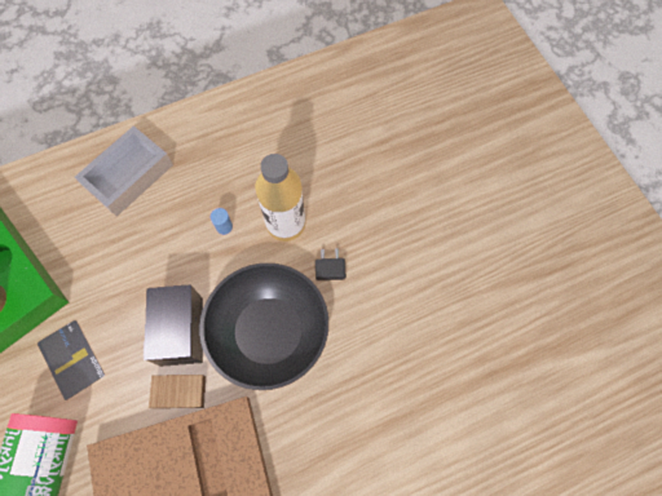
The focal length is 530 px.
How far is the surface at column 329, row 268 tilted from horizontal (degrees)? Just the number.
0
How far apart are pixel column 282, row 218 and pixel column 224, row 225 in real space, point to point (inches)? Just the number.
3.7
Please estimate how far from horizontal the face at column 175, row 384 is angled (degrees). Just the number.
0
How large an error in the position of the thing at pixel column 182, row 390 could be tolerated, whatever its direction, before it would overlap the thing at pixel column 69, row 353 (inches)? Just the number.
2.5
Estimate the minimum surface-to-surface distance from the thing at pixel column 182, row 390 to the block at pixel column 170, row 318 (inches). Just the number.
0.5
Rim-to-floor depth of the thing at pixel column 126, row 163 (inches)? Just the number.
1.0
